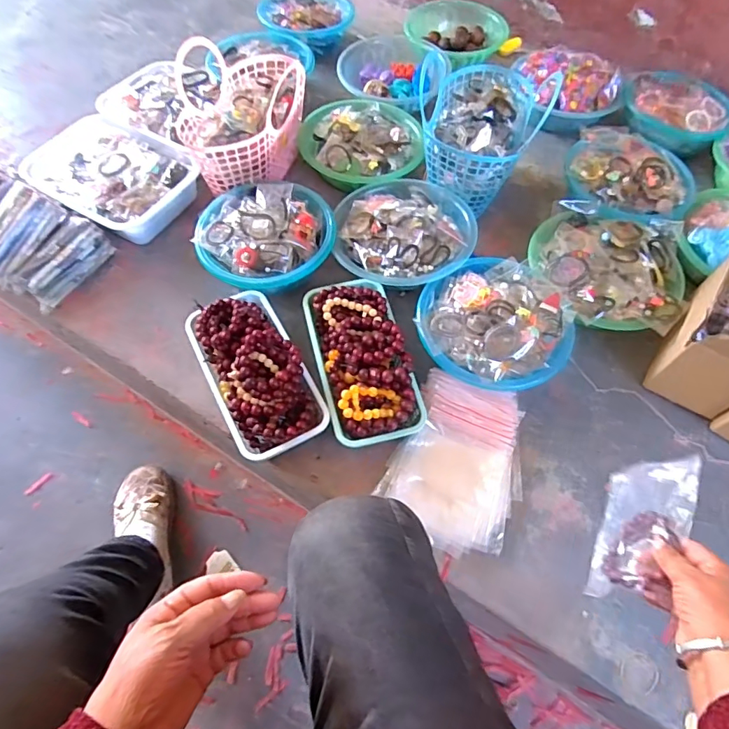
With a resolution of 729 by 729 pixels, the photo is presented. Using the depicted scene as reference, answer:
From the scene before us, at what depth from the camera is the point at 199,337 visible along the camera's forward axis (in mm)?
668

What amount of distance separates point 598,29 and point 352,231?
84.8cm

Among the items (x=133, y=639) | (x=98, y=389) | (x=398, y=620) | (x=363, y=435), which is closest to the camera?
(x=133, y=639)

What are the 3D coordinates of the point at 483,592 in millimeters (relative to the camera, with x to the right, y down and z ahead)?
(153, 291, 613)

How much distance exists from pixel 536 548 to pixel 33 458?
873mm

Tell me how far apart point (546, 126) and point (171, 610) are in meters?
1.061

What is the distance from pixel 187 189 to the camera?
34.03 inches

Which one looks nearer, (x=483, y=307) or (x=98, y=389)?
(x=483, y=307)

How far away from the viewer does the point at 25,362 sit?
94.0 centimetres

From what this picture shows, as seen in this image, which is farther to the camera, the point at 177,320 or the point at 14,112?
the point at 14,112

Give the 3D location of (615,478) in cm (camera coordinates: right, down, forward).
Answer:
(31.8, 14.4, 60.8)

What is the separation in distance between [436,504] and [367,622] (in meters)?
0.270

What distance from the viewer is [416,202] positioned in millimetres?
841

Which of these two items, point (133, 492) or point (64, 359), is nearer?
point (133, 492)

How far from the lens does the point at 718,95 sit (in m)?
1.004

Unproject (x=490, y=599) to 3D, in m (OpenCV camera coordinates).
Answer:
(0.161, 0.300, 0.610)

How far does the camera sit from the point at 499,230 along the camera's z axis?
0.904m

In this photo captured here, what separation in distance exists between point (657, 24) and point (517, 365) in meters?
0.946

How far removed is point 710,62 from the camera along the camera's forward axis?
1.054 metres

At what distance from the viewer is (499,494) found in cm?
64.6

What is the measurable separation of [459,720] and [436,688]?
0.080ft

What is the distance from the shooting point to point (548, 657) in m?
0.591

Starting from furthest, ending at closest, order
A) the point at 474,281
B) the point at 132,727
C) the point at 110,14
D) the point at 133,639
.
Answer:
the point at 110,14 > the point at 474,281 > the point at 133,639 > the point at 132,727
